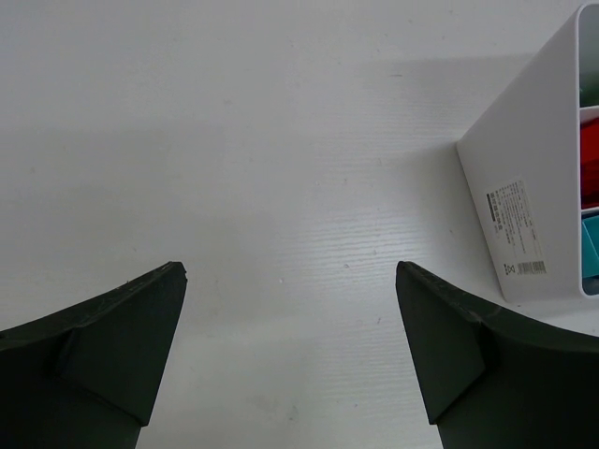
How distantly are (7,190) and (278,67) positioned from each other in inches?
8.86

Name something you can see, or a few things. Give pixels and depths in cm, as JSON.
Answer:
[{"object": "containers", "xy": [538, 186], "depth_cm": 22.3}]

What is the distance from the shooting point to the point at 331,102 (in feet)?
1.003

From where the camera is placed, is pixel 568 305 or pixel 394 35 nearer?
pixel 568 305

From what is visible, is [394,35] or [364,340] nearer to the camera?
[364,340]

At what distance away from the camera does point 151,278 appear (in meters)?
0.123

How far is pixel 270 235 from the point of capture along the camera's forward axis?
269mm

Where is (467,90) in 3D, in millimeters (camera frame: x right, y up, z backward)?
(147, 124, -324)

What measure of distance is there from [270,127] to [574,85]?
0.197 metres

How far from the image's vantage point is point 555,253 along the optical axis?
21.9cm

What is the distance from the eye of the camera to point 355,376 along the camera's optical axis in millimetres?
247

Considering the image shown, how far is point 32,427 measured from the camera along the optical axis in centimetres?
6.8

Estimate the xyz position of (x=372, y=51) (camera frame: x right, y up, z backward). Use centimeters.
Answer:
(6.3, 15.9, -32.5)

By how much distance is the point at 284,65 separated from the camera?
0.311m

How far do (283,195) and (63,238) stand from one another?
0.516 ft

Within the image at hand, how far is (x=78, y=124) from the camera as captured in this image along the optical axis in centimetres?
27.7

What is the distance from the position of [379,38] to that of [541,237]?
220 mm
